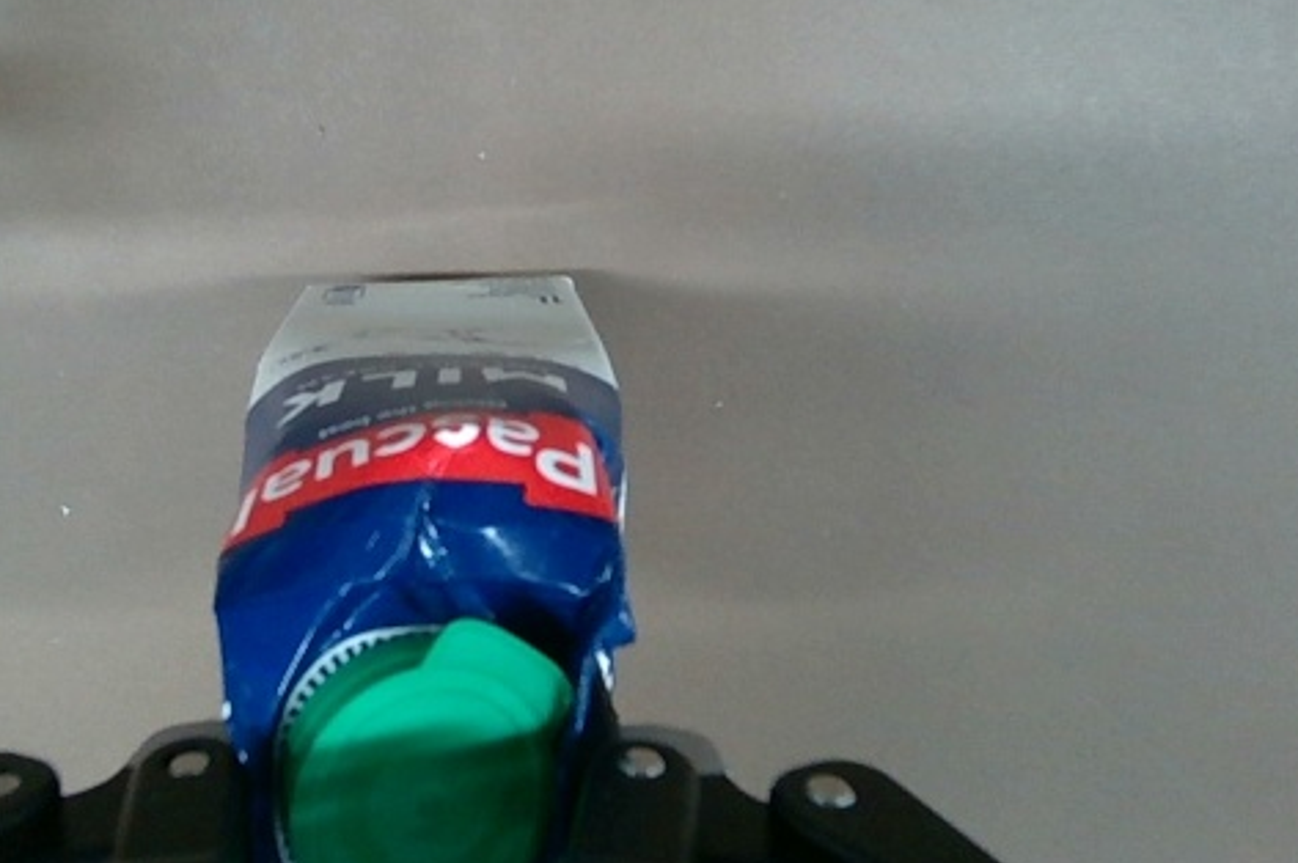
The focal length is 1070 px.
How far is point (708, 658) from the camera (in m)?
0.360
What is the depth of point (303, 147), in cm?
32.4
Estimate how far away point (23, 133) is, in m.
0.321
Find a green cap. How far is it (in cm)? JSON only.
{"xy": [422, 792], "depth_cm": 11.3}
